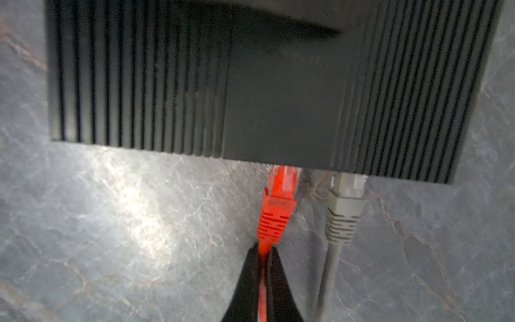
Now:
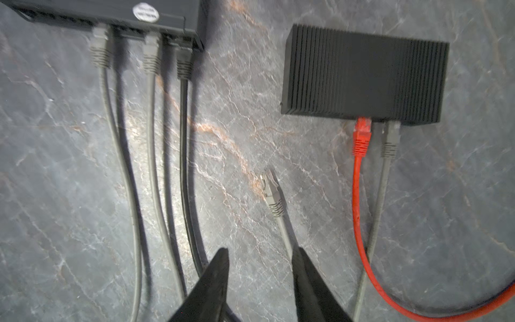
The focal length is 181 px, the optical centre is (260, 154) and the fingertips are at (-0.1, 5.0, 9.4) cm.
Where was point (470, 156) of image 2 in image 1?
[480, 285]
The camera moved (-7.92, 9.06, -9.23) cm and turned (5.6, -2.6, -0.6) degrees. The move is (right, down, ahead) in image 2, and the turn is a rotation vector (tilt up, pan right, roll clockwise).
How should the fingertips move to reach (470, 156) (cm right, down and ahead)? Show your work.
Match in image 1: (480, 285)
Lens distortion: small
With the camera's turn undone = (480, 285) rotated by (-5.6, 2.6, 0.6) degrees = (521, 327)
Parallax in y = 327 - 156 = 171 px
Pixels from centre = 327 - 154 = 173 px
Depth = (focal length · move down - pixels from centre · move ahead) / parallax = (181 · 9.06 - 173 · (-9.23)) / 171 = (1639.86 - (-1596.79)) / 171 = 3236.65 / 171 = 18.9 cm
Right of the camera = (x - centre x) · depth / focal length = (470 - 260) · 18.9 / 181 = 21.9 cm
Down from the camera = (y - centre y) · depth / focal length = (156 - 154) · 18.9 / 181 = 0.2 cm
From the fingertips = (right, down, depth) - fingertips = (21.9, 0.2, 18.9) - (-0.1, 5.0, 9.4) = (22.0, -4.8, 9.5) cm
Is that point where the fingertips would close? no
